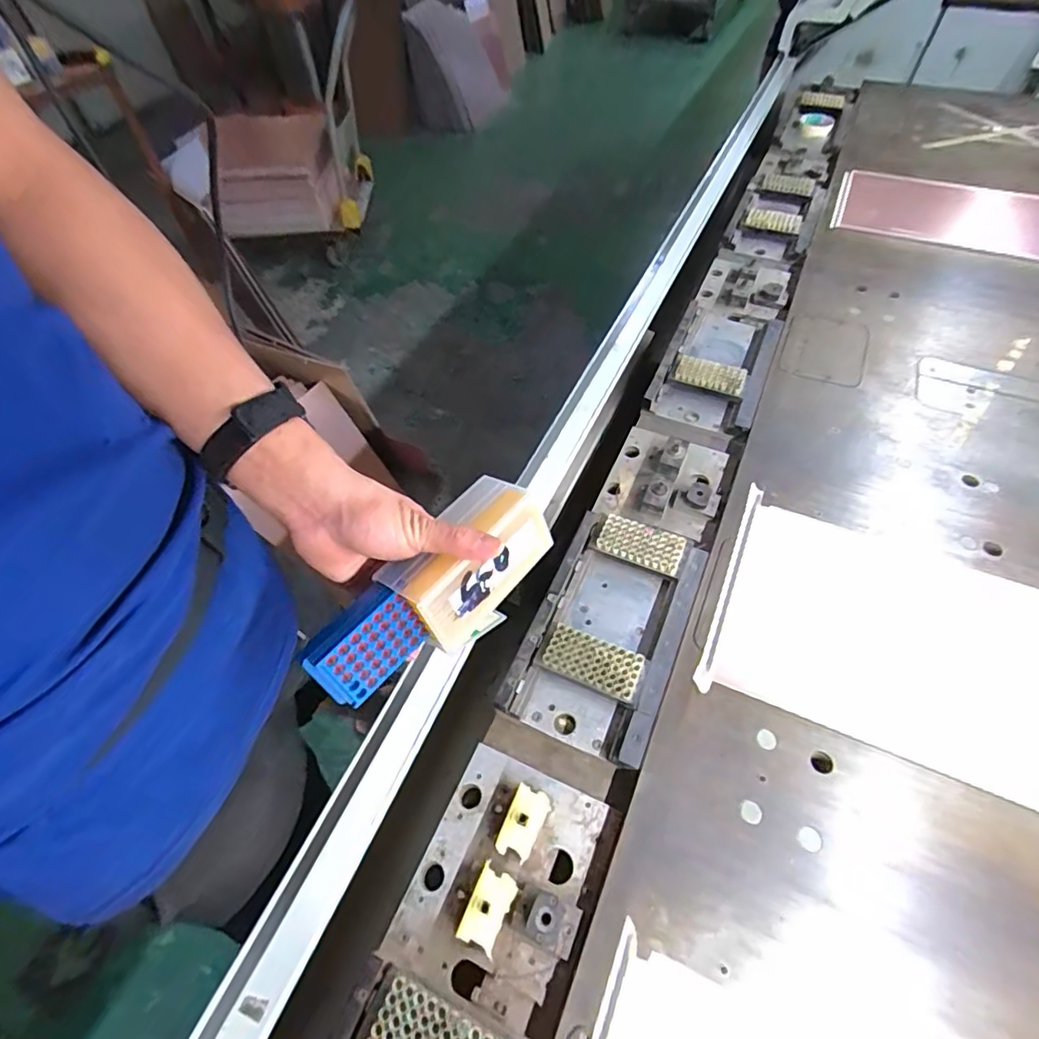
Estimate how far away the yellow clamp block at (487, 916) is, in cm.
49.9
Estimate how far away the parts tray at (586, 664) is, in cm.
60.9
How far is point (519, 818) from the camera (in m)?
0.520
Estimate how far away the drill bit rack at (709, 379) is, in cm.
86.7
